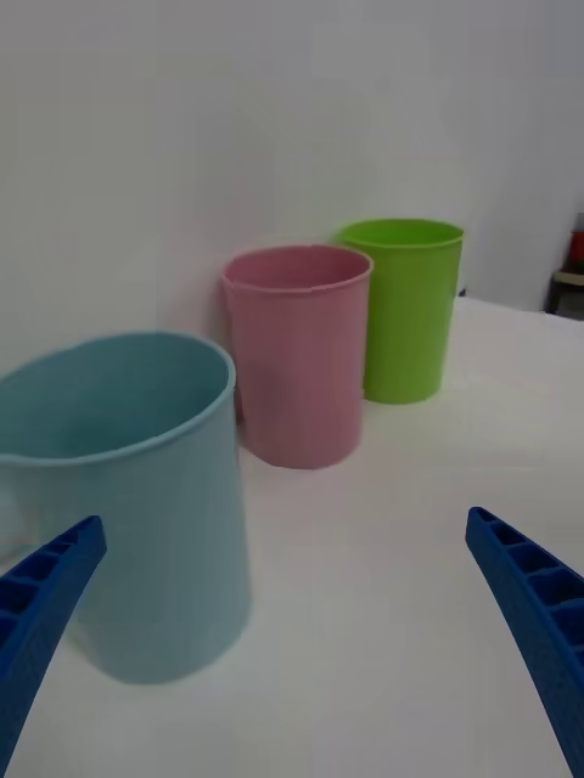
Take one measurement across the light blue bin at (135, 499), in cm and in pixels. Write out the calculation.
Physical span ~ 26.5 cm
Edge pixels: (107, 338), (134, 683)
Span in pixels = sqrt((134 - 107)**2 + (683 - 338)**2) = 346 px
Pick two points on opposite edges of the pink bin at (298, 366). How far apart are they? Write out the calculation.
Physical span ~ 26.7 cm
Edge pixels: (283, 465), (299, 246)
Span in pixels = sqrt((299 - 283)**2 + (465 - 246)**2) = 220 px
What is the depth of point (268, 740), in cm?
32.4
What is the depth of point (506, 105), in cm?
89.8
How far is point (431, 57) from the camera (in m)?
0.689
